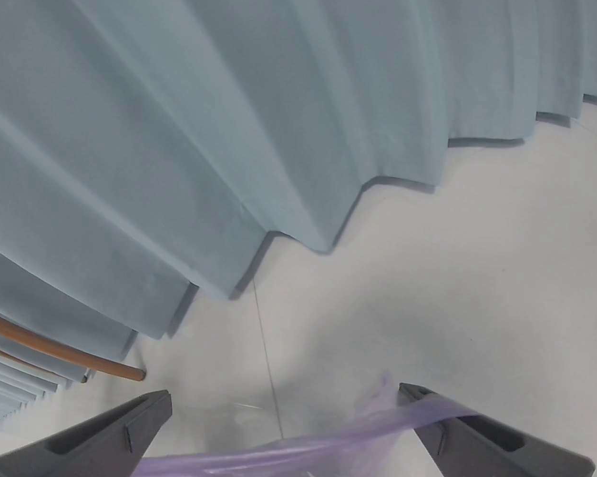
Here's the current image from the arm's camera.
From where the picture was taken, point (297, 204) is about 12.3in away.
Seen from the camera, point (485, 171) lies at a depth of 14.6in.
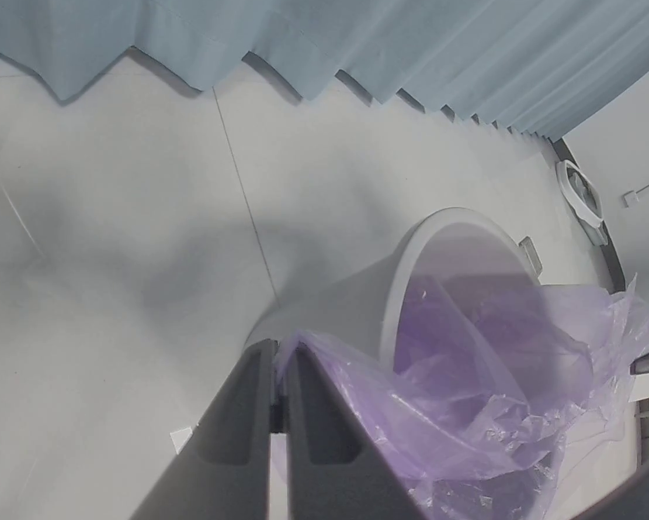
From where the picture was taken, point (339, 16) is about 12.7in away.
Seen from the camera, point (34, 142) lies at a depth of 9.1in.
